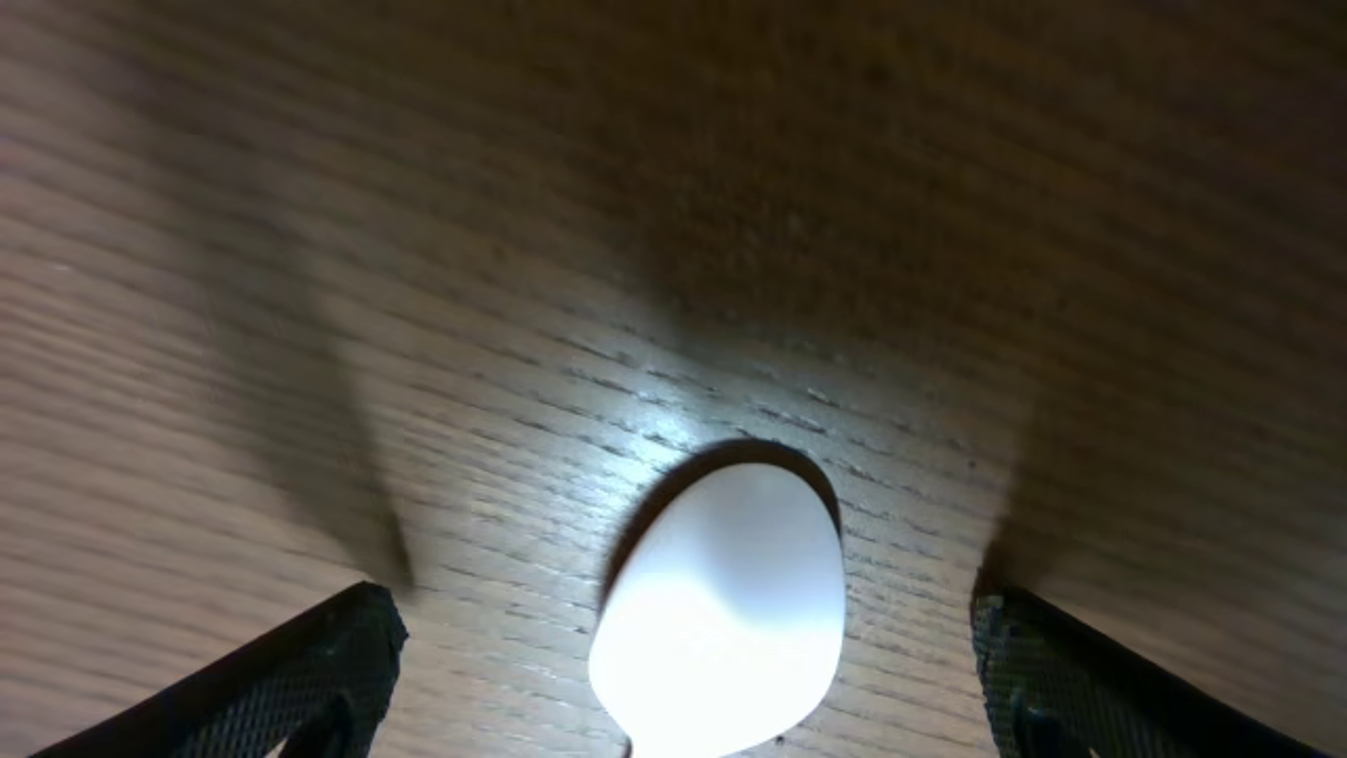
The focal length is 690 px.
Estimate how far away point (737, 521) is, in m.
0.09
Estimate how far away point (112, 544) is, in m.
0.10
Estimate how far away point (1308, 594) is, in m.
0.09
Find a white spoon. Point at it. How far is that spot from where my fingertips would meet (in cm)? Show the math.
Where the fingertips would meet: pixel (672, 622), depth ≈ 9.5 cm
White spoon: pixel (718, 634), depth ≈ 9.1 cm
Forward = object depth − fingertip depth = 9.1 − 9.5 = -0.4 cm
Right of the fingertips ≈ 0.6 cm
Down from the fingertips ≈ 0.0 cm
Total distance = √(forward² + right² + down²) = √((-0.4)² + 0.6² + 0.0²) = 0.7 cm
